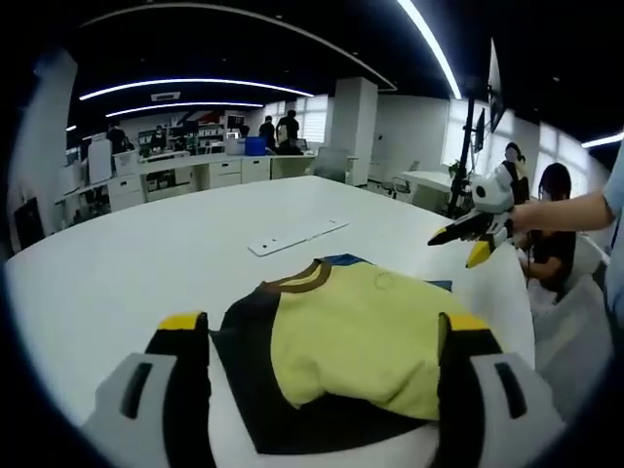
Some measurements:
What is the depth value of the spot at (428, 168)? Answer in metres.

4.12 m.

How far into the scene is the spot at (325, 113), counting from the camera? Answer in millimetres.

4987 mm.

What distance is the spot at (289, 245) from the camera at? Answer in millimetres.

450 mm.

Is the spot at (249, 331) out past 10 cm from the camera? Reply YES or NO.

YES.

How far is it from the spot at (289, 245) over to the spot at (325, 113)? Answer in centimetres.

557 cm.

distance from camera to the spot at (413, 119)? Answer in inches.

157 in.

